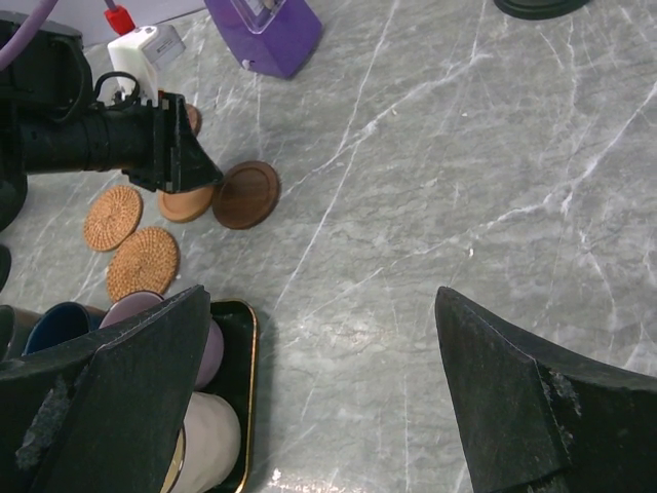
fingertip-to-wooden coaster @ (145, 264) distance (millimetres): 415
